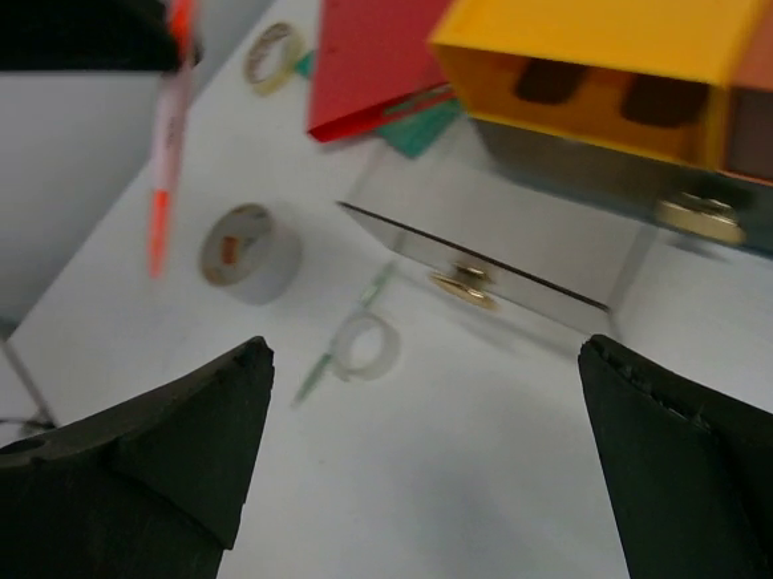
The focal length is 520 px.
Which direction, left or right, aligns the end effector with the tape roll located at (253, 248)?

Left.

Tell me the distance from the viewpoint to the tape roll located at (253, 248). A rough figure will do.

52 cm.

